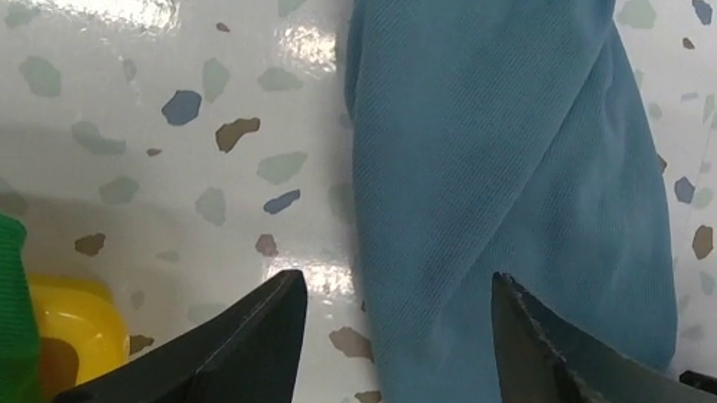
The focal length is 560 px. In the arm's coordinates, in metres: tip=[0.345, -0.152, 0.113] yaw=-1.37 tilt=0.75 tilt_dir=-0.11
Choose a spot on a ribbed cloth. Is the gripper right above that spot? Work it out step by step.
Ribbed cloth: at (507, 152)
Spot straight below the gripper: (341, 214)
Error right in the image ≈ 0.062 m
Error up in the image ≈ 0.028 m
Image right, in the arm's axes = (cos(yaw), sin(yaw)) = (cos(-1.37), sin(-1.37)) = (0.199, -0.980)
Image up, in the arm's axes = (-sin(yaw), cos(yaw)) = (0.980, 0.199)
Move = error right × image right + error up × image up = 0.062 × (0.199, -0.980) + 0.028 × (0.980, 0.199) = (0.040, -0.055) m
Goal = tip + move = (0.345, -0.152) + (0.040, -0.055) = (0.385, -0.207) m
Distance to move = √(0.040² + (-0.055)²) = 0.068 m
Lined up (within 0.02 m)? 0.068 ≥ 0.02, so no
